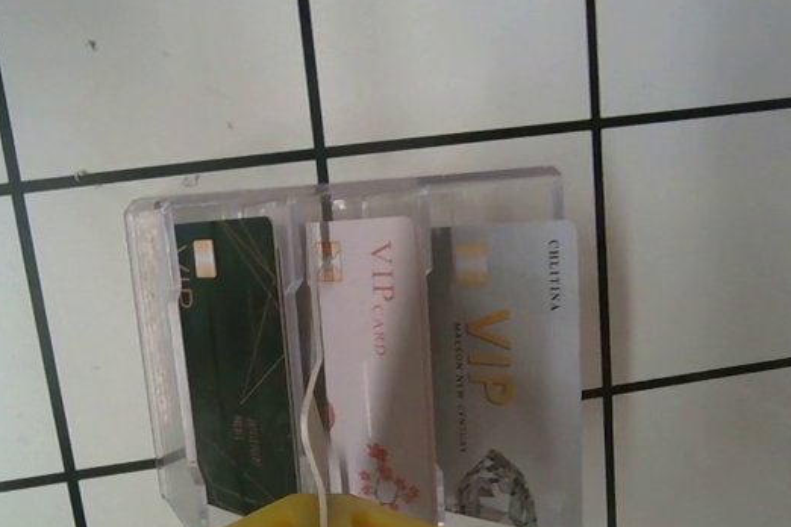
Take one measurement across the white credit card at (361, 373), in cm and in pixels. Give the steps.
Physical size ≈ 3.0 cm
Opposite edges: (324, 376), (428, 369)
Size in pixels = √((428 - 324)² + (376 - 369)²) = 104 px
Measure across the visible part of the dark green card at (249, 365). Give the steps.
Physical size ≈ 2.9 cm
Opposite edges: (189, 371), (287, 362)
Size in pixels = √((287 - 189)² + (371 - 362)²) = 98 px
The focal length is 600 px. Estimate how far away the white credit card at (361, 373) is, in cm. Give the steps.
Depth = focal length · physical size / size in pixels = 600 · 3.0 / 104 = 17.3 cm
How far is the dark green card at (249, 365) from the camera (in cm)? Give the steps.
Depth = focal length · physical size / size in pixels = 600 · 2.9 / 98 = 17.8 cm
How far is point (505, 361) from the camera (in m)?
0.161
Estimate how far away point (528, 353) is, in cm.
15.7
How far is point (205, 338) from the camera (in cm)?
16.9
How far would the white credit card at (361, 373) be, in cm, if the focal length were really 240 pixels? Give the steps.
Depth = focal length · physical size / size in pixels = 240 · 3.0 / 104 = 6.9 cm
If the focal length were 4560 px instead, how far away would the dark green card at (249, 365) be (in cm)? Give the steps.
Depth = focal length · physical size / size in pixels = 4560 · 2.9 / 98 = 134.9 cm
